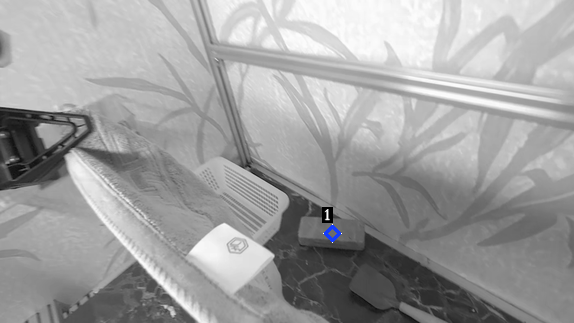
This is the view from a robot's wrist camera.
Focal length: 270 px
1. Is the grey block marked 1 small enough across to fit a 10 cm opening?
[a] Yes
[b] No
a
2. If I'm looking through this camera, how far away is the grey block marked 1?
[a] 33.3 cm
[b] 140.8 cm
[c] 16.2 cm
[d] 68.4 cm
d
